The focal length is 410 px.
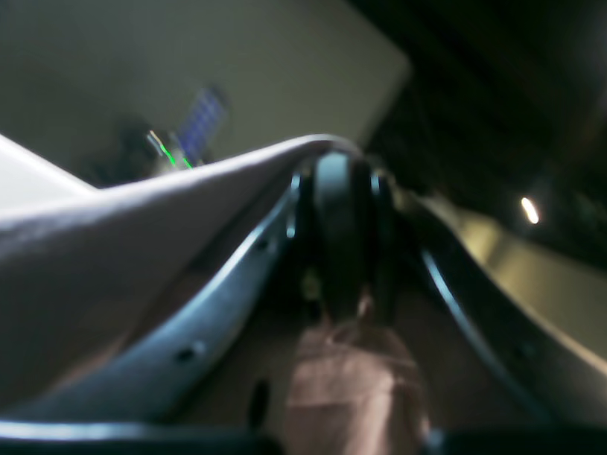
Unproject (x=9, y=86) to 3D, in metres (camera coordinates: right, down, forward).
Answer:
(-1.909, -0.928, 2.905)

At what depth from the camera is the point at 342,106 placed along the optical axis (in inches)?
137.08

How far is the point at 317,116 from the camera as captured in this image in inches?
135.65

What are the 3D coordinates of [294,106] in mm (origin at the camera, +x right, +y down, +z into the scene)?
(-64, -999, 3384)

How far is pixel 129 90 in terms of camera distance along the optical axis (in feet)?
10.080

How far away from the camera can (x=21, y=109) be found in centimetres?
294.6

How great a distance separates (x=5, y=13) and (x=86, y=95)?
0.637 m

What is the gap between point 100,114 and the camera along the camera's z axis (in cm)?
306.2

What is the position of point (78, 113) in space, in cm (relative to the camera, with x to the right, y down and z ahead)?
(-154.1, -79.6, 303.0)

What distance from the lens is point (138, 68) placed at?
3061 mm

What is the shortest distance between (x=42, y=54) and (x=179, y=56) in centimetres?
84.7

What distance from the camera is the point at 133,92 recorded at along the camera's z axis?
121.43 inches

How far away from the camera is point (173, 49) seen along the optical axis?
3.091m

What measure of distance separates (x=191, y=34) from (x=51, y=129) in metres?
1.174

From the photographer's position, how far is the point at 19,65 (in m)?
2.893
